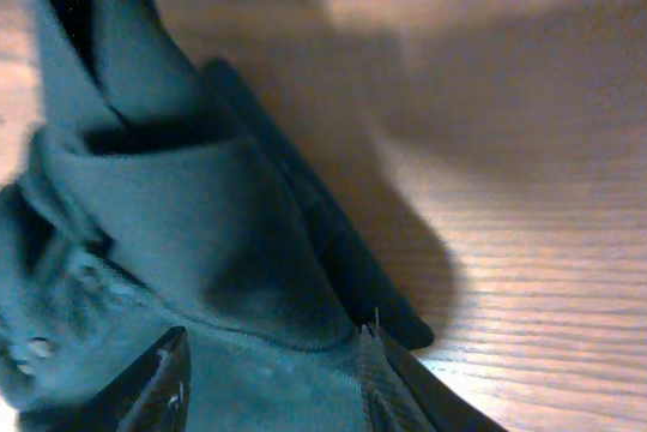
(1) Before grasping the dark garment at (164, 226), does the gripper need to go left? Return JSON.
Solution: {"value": true}
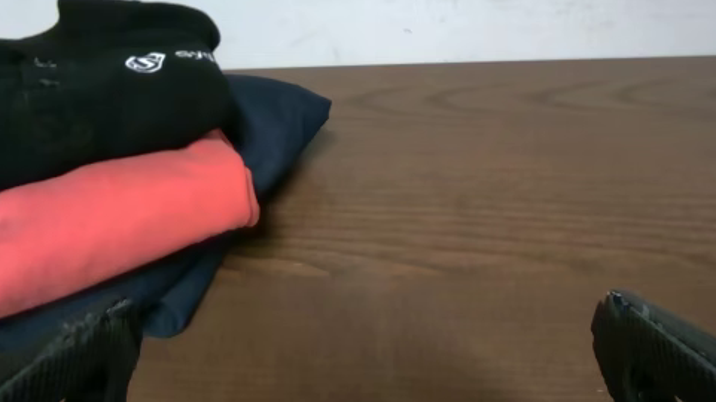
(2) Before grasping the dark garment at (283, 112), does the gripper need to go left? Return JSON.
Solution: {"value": true}
